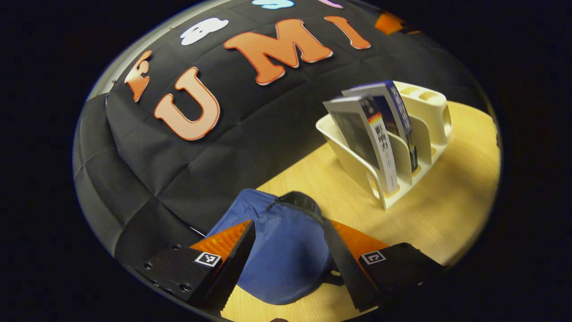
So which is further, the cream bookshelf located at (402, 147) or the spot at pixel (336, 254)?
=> The cream bookshelf located at (402, 147).
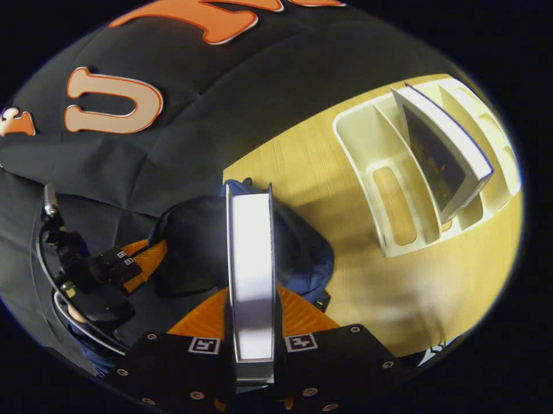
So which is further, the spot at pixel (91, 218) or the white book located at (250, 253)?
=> The spot at pixel (91, 218).
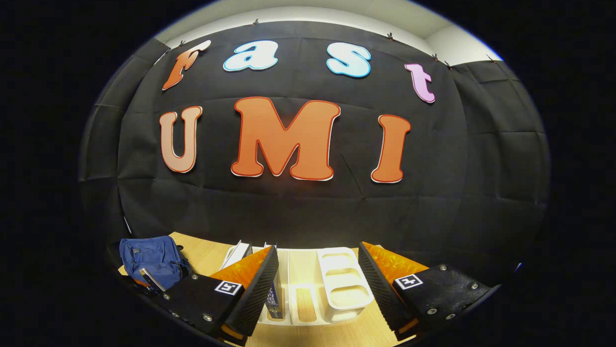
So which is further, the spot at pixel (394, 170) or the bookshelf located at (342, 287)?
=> The spot at pixel (394, 170).
